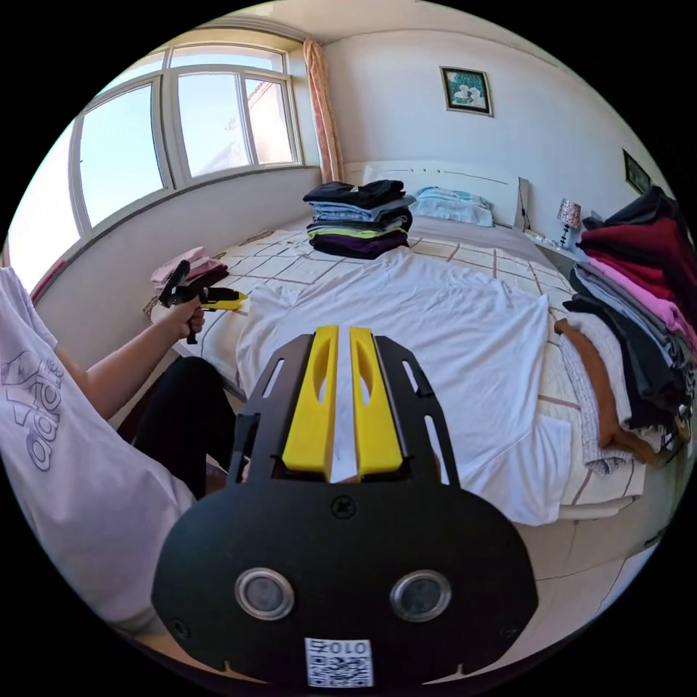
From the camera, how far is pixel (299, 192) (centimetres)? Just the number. 159.1
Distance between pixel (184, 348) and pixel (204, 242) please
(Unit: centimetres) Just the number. 99.1
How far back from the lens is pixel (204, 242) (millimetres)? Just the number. 1051
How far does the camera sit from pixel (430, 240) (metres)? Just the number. 0.879
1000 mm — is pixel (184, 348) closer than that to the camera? Yes
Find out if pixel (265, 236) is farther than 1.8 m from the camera No
